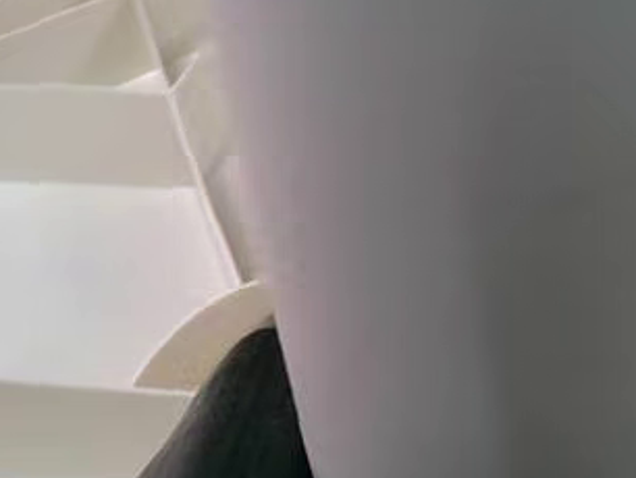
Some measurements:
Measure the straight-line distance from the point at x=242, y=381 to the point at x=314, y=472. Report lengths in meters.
approximately 0.010 m

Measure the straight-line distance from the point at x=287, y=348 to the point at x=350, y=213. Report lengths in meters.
approximately 0.014 m

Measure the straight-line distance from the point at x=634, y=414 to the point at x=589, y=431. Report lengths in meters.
approximately 0.003 m

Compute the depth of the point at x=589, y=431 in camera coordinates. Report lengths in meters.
approximately 0.051 m

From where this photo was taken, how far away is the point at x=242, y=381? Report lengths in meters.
approximately 0.070 m

